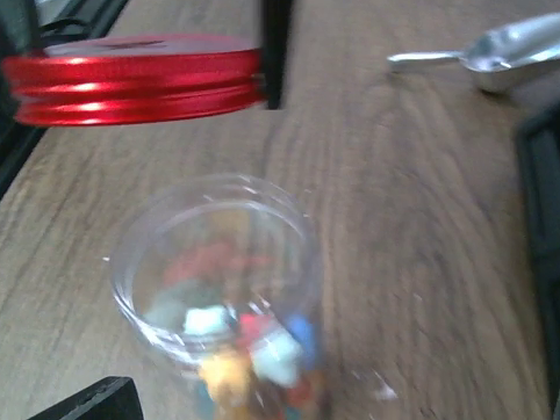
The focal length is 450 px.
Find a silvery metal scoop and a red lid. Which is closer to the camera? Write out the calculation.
Silvery metal scoop: pixel (514, 53), depth ≈ 37.9 cm
Red lid: pixel (114, 80), depth ≈ 9.4 cm
Compare the depths: 9.4 < 37.9
Closer: red lid
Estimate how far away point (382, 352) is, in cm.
24.4
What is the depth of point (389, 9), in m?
0.495
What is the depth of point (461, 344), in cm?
24.7
